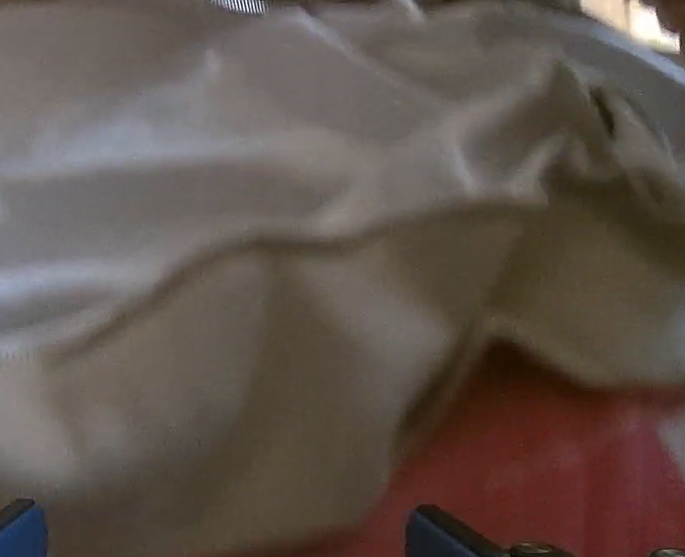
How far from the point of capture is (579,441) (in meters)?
0.20

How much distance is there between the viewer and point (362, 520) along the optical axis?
17.2cm

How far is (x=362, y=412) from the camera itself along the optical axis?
0.579ft

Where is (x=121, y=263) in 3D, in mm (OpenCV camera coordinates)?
(-76, -6, 214)

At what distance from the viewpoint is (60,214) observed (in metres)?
0.23

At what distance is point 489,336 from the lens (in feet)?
0.67

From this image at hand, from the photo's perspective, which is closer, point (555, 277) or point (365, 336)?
point (365, 336)

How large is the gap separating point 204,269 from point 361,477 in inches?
2.98

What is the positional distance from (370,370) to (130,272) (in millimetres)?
89

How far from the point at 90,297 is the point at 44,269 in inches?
0.94

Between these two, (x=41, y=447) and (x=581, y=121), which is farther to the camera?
(x=581, y=121)

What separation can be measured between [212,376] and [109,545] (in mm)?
56

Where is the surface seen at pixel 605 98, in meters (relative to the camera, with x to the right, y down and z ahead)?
(0.115, -0.079, 0.255)

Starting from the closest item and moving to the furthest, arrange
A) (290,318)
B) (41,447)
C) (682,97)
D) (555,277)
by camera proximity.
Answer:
(41,447) → (290,318) → (555,277) → (682,97)

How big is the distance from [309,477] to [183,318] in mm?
58

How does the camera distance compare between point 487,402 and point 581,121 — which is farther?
point 581,121

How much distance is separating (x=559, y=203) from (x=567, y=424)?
3.46 inches

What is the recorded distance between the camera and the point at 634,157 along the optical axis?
0.24 m

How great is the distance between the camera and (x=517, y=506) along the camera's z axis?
0.590ft

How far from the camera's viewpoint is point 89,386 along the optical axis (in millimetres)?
176

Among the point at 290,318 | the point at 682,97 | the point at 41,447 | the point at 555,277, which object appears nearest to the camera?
the point at 41,447

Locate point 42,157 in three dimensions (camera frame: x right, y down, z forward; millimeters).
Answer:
(-124, -54, 247)

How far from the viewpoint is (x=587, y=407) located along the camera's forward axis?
0.20 meters
